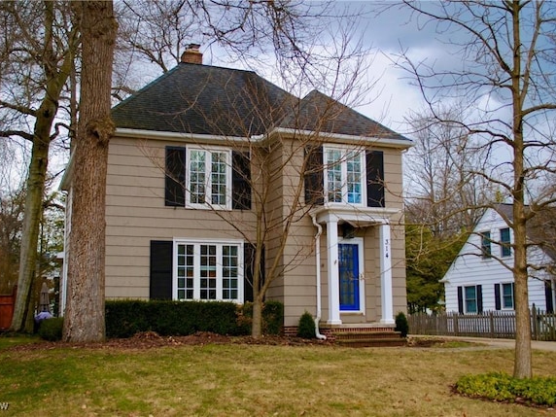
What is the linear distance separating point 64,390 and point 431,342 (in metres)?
9.96

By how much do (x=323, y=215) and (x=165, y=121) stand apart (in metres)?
4.79

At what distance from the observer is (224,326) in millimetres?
14648

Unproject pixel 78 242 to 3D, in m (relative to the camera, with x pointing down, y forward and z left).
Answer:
(0.66, 11.77, 3.87)

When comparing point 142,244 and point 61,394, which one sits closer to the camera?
point 61,394

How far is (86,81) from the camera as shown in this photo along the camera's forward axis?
12227 millimetres

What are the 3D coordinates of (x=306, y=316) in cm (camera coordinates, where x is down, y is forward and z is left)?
(263, 1492, -70)

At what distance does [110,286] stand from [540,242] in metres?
10.0

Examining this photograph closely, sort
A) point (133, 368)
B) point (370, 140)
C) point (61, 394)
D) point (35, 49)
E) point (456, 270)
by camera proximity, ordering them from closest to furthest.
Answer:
1. point (61, 394)
2. point (133, 368)
3. point (35, 49)
4. point (370, 140)
5. point (456, 270)

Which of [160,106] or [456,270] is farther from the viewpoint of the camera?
[456,270]

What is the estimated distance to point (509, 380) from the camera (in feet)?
27.5

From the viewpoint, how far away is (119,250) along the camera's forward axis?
1500 cm

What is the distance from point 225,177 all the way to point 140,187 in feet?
7.43

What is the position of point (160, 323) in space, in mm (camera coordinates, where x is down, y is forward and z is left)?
(2675, 14220, 2732)

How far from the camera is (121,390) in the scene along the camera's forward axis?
780 cm

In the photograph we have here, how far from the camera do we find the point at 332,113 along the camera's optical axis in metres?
13.9

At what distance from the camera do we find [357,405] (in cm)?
753

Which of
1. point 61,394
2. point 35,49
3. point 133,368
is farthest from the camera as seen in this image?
point 35,49

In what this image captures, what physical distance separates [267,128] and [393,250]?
4.67 m

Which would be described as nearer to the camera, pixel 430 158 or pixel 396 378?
pixel 396 378

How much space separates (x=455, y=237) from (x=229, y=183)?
8663 millimetres

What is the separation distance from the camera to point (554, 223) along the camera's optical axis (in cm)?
1353

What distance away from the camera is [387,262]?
15631 mm
